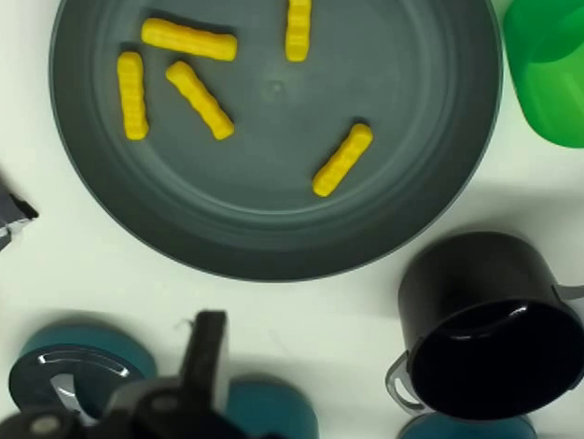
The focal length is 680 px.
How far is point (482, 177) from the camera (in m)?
0.450
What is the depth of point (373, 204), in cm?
45.0
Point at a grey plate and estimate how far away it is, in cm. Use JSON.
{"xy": [274, 259], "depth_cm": 46.1}
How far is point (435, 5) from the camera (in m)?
0.376
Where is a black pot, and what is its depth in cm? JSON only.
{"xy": [470, 282], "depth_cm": 42.5}
